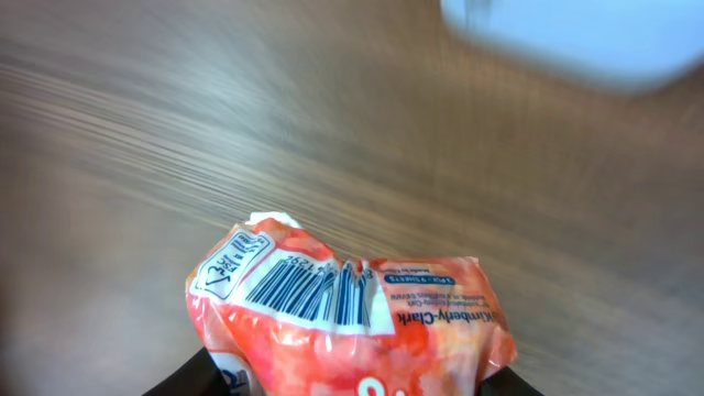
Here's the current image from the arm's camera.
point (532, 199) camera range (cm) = 15.5
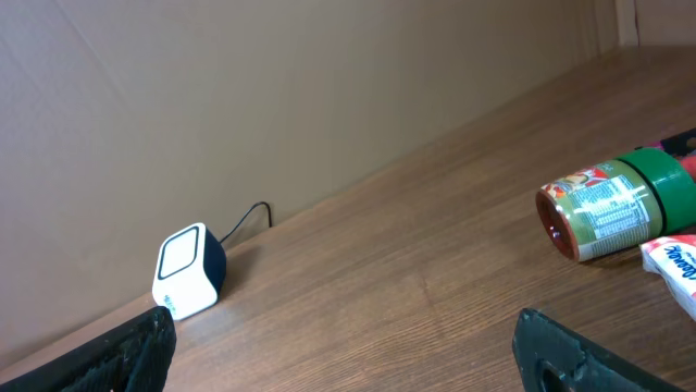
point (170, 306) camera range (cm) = 50.9
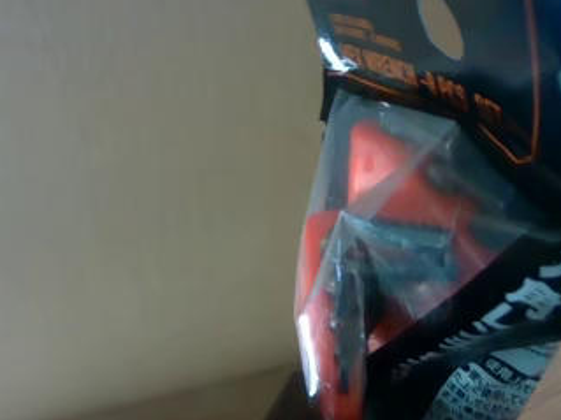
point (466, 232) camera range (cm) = 8.6
